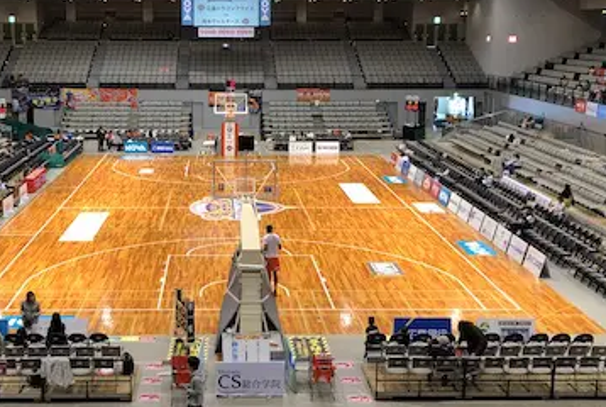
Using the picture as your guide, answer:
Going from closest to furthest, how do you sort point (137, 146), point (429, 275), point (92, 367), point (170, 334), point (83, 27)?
1. point (92, 367)
2. point (170, 334)
3. point (429, 275)
4. point (137, 146)
5. point (83, 27)

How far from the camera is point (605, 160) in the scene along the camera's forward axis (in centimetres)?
3258

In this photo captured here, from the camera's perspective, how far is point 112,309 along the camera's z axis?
18.9m

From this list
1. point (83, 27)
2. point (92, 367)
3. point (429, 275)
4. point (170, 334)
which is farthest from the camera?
point (83, 27)

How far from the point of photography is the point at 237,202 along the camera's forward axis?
30.5m

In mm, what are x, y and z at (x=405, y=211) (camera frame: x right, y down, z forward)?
(3607, 254, 30152)

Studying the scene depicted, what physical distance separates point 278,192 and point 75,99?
63.9ft

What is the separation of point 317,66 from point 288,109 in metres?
4.20

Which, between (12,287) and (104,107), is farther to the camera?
(104,107)

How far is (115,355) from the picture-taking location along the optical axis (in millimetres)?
14359

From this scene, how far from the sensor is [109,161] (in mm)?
40149

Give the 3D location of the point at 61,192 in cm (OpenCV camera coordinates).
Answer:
(-956, -42, 3230)

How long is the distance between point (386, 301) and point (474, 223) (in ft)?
27.7

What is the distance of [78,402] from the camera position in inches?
550

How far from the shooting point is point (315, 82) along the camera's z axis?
163ft

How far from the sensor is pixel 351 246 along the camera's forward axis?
25.1 metres

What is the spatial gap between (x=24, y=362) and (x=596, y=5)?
3883 centimetres

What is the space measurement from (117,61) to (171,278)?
31.2m

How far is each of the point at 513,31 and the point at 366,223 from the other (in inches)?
951

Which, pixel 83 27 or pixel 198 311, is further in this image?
pixel 83 27

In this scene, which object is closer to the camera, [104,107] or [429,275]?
[429,275]

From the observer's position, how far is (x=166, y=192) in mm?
32675

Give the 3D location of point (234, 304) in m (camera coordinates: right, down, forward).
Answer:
(-1.33, 1.93, 16.03)
